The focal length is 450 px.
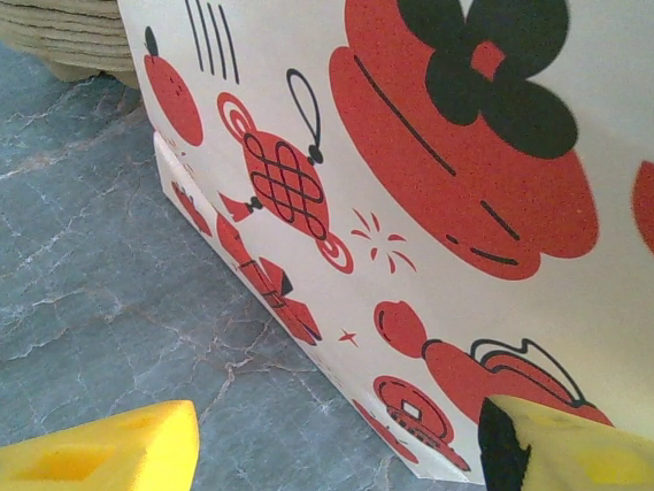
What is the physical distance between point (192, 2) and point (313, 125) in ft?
0.154

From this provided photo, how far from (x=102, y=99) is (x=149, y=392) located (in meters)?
0.183

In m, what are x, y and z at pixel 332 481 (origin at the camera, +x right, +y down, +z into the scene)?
(0.003, 0.117, 0.221)

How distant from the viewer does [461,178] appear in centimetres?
9.0

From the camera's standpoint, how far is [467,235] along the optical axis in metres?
0.098

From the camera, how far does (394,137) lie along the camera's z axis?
97mm

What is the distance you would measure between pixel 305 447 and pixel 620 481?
17.9 cm

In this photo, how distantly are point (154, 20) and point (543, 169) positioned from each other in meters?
0.120

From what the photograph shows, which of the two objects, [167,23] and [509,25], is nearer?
[509,25]

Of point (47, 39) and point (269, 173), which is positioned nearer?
point (269, 173)

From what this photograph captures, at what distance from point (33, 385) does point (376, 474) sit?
17.2 centimetres

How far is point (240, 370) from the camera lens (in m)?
0.234

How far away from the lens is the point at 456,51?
0.076 meters

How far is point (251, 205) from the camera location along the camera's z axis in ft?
0.544

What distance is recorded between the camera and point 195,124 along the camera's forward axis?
0.160 meters

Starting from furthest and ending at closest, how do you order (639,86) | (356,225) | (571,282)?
(356,225) → (571,282) → (639,86)

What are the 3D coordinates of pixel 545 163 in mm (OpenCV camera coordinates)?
(37, -14, 76)

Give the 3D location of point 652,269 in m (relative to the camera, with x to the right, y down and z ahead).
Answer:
(0.054, 0.004, 0.074)

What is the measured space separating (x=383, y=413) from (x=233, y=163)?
122mm

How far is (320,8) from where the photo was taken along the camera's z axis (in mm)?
91

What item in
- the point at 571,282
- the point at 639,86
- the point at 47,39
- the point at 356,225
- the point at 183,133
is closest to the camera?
the point at 639,86

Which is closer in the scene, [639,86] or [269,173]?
[639,86]

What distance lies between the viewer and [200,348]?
0.234 meters
